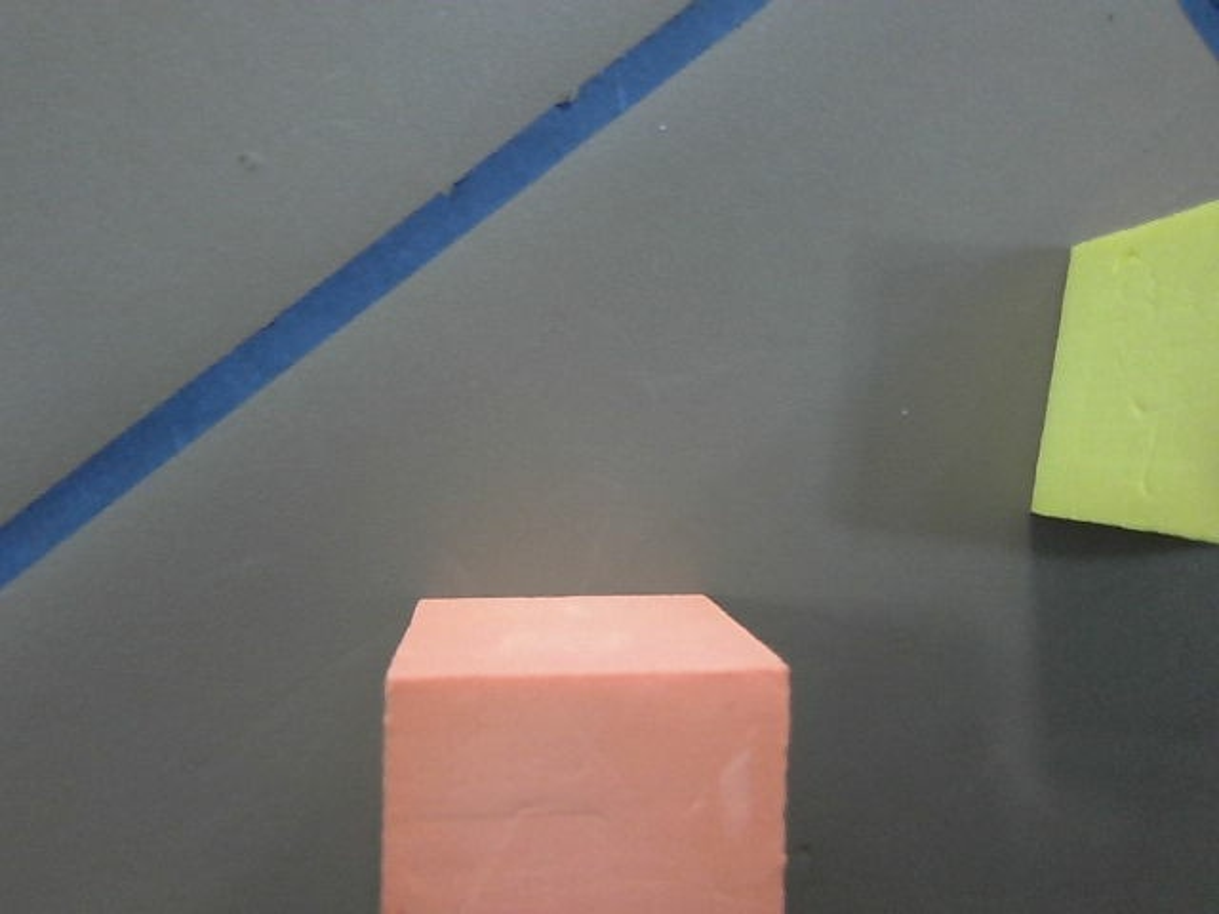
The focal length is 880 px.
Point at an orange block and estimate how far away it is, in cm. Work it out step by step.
Position in the image: (585, 747)
Edge pixels: (385, 755), (785, 755)
Span in the image = 785 - 385 = 400 px
Physical span ≈ 6.1 cm
Depth = focal length × physical span / span in the image = 880 × 6.1 / 400 = 13.4 cm
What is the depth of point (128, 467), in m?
0.180
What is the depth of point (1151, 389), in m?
0.173
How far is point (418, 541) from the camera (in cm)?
18.7
